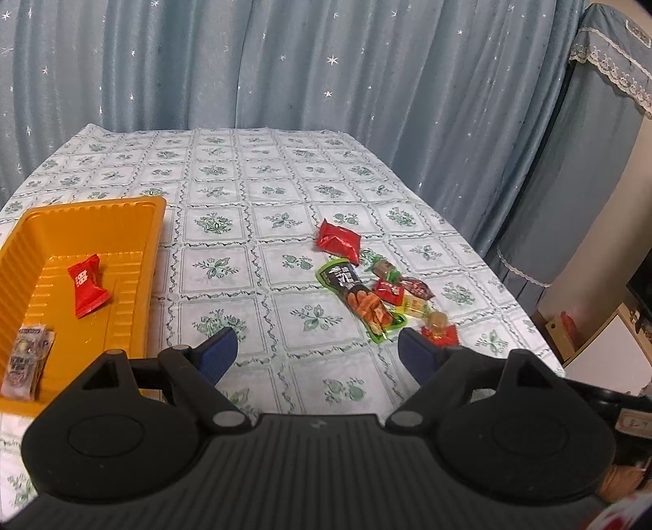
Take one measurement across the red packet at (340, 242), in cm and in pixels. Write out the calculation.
Real size ~ 6.1 cm
Edge pixels: (317, 232), (360, 251)
Size in the image = sqrt((360 - 317)**2 + (251 - 232)**2) = 47 px
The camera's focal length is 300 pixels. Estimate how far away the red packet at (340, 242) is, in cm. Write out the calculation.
Distance = focal length * real size / size in the image = 300 * 6.1 / 47 = 38.9 cm
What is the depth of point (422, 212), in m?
0.54
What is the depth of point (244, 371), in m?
0.26
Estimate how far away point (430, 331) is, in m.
0.31
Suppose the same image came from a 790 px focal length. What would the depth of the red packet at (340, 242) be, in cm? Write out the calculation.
Distance = focal length * real size / size in the image = 790 * 6.1 / 47 = 102.5 cm
